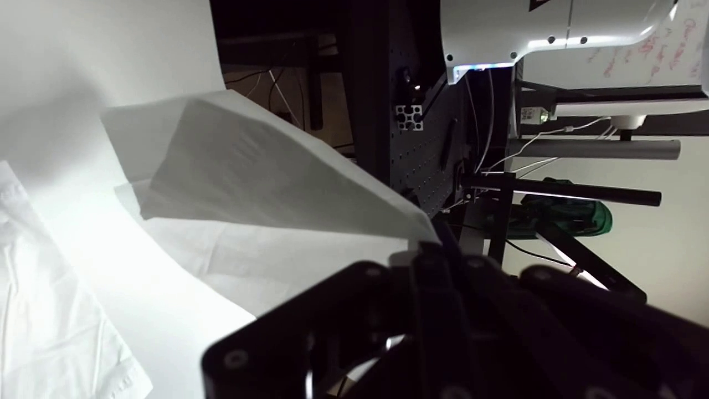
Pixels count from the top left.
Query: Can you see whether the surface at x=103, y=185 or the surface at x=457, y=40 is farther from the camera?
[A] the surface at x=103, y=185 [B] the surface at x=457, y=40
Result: [B]
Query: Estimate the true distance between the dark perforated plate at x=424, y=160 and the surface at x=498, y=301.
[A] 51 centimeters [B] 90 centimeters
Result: [A]
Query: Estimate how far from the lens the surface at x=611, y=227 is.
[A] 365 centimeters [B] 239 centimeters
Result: [B]
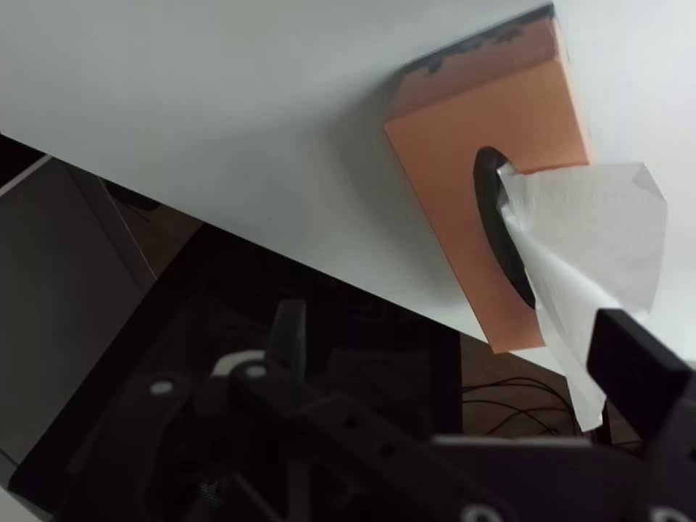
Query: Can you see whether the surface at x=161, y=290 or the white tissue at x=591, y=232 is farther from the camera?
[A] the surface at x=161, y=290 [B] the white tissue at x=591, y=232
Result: [A]
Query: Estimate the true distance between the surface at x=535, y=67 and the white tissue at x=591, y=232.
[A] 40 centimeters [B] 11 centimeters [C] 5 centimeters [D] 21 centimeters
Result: [B]
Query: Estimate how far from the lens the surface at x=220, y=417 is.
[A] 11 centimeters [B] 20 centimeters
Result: [A]
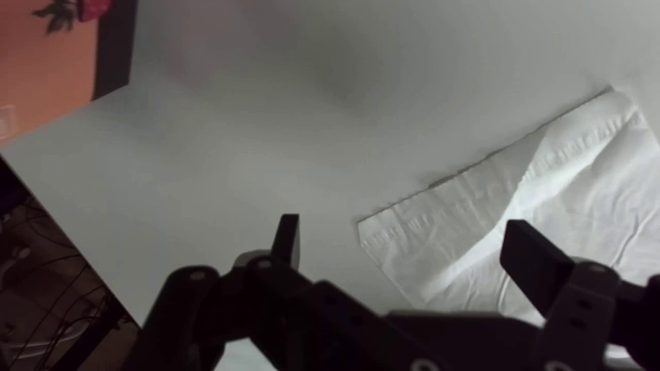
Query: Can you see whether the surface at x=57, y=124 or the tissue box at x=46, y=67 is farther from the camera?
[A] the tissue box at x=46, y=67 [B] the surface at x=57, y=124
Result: [B]
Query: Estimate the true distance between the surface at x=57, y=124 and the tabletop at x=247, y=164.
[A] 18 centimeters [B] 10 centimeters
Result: [A]
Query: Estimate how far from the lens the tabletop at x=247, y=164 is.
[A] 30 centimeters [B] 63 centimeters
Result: [A]
